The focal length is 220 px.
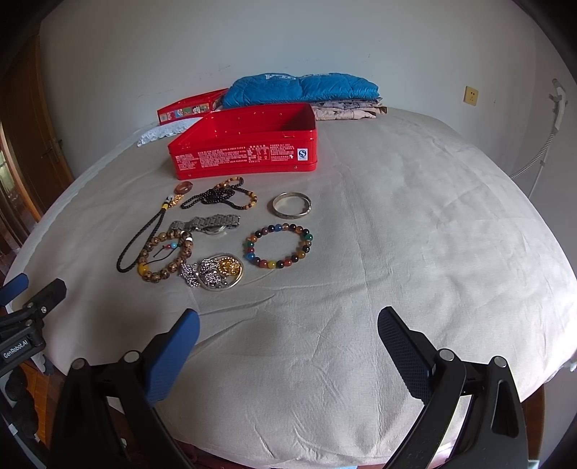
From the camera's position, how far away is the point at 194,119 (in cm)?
59.1

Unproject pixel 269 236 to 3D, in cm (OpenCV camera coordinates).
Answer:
(-2.1, -1.0, 24.0)

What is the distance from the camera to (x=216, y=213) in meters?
0.273

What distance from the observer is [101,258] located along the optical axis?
231 millimetres

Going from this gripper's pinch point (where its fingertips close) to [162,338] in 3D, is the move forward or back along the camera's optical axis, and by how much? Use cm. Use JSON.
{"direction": "back", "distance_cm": 5.5}

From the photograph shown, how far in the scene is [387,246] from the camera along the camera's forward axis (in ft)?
0.726

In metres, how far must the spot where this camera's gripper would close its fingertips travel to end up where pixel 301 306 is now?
0.055

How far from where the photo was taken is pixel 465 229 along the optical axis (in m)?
0.234

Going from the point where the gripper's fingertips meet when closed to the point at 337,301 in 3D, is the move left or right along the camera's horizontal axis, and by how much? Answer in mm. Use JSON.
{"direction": "right", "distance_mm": 40}

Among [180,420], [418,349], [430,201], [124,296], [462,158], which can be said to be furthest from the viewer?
[462,158]

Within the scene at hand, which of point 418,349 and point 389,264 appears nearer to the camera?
point 418,349

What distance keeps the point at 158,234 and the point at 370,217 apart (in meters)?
0.271

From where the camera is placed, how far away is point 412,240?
0.225m

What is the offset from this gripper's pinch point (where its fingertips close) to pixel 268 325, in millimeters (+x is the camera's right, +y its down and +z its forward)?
(-17, 28, 42)

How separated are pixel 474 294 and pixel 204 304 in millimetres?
276

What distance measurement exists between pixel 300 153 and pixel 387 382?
0.306m

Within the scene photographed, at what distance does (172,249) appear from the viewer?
23.5 cm

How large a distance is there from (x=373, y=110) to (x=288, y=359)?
2.213 feet

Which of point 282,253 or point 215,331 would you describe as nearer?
point 215,331

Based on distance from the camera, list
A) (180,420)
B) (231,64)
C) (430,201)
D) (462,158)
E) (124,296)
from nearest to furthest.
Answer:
(180,420) < (124,296) < (430,201) < (462,158) < (231,64)

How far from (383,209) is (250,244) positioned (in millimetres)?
170

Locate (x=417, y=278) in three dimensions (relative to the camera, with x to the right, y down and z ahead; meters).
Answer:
(0.128, 0.032, 0.192)

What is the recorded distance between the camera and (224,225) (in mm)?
247

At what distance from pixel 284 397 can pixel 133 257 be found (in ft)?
0.772

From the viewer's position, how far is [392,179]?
1.032ft

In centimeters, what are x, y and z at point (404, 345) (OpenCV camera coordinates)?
(4.8, 4.1, 7.6)

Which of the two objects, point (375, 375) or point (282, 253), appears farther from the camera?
point (282, 253)
